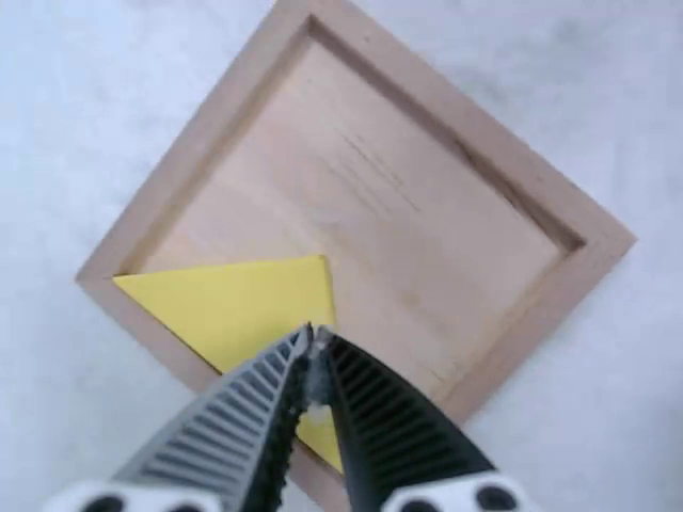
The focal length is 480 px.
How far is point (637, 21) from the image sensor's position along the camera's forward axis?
0.419ft

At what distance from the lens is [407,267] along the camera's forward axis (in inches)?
5.52

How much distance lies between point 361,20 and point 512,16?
4.1 cm

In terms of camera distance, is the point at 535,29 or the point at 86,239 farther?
the point at 86,239

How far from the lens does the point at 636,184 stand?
13.3 centimetres

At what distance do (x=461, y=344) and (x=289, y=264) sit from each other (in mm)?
55

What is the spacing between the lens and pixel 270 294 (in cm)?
14.0

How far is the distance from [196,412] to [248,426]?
0.036 feet

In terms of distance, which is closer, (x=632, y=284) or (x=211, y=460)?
(x=211, y=460)

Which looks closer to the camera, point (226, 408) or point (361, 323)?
point (226, 408)

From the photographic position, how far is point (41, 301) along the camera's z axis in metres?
0.158

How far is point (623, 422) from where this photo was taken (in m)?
0.140

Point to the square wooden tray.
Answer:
(470,120)

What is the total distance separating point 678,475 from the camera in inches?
5.50

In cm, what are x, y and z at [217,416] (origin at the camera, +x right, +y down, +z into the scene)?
(-2.3, 3.3, 9.7)

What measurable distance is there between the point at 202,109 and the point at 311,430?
9.9cm

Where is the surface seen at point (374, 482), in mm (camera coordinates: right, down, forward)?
(7, 40, 84)

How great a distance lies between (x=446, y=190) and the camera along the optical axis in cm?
13.6
